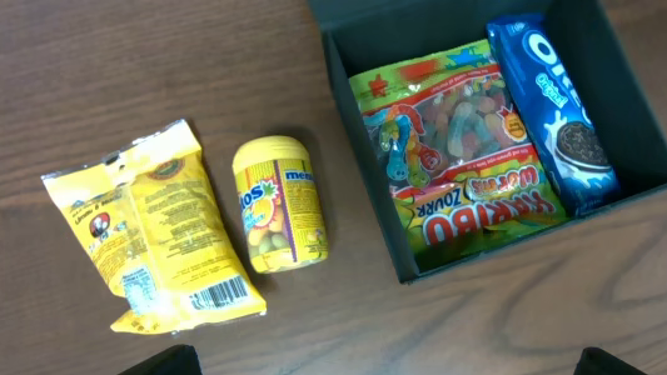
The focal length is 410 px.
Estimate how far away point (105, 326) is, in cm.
31.2
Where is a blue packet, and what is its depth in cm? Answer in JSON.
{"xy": [548, 104], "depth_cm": 31.5}
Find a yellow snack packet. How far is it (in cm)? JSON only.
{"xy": [134, 200], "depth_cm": 29.7}
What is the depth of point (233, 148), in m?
0.340
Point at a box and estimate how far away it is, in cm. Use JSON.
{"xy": [378, 31], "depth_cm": 28.9}
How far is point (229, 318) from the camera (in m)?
0.288
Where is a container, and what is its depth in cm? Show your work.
Location: (278, 199)
Opposite edges: (266, 138), (292, 268)
Apparent span = √((292 − 266)² + (268 − 138)²) = 133 px
Actual span ≈ 9.3 cm
Distance = focal length × actual span / apparent span = 410 × 9.3 / 133 = 28.7 cm
